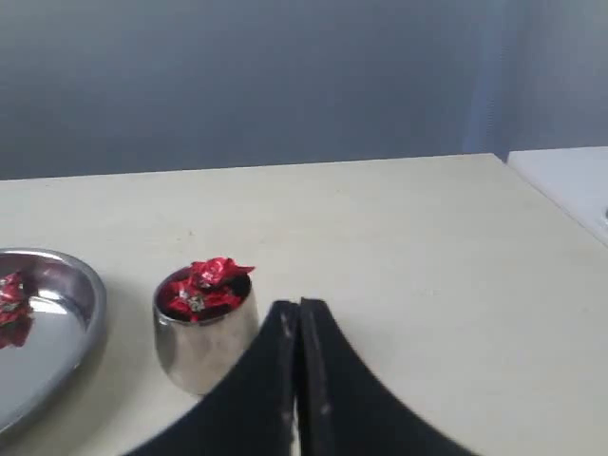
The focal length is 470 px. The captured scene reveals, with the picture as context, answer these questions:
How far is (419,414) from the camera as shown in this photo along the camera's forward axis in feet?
1.051

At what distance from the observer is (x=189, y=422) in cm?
6.6

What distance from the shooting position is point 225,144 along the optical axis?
36.61 inches

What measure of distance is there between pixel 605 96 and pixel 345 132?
0.447 m

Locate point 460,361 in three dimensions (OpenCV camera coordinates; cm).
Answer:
(12.0, 11.7, 36.0)

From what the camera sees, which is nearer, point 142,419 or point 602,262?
point 142,419

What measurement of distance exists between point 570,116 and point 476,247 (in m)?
0.507

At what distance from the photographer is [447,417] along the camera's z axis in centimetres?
31.8

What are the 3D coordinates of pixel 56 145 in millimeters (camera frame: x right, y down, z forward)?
(-471, -120, 905)

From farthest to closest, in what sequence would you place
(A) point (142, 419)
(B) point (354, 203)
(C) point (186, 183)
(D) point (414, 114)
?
(D) point (414, 114) → (C) point (186, 183) → (B) point (354, 203) → (A) point (142, 419)

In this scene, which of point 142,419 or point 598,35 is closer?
point 142,419

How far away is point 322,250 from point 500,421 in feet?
0.752

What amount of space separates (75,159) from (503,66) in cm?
85.5

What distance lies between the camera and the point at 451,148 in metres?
0.980

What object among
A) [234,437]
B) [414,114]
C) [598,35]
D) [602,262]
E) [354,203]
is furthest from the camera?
[414,114]

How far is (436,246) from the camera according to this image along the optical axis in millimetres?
491

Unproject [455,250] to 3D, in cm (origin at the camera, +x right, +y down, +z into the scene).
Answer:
(15.8, 4.3, 48.6)

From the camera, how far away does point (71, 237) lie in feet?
1.718

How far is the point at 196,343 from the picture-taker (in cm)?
30.9

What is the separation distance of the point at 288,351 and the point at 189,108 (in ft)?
2.809

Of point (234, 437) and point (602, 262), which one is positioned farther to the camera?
point (602, 262)

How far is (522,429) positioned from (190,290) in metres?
0.239

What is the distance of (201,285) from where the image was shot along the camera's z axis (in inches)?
13.08
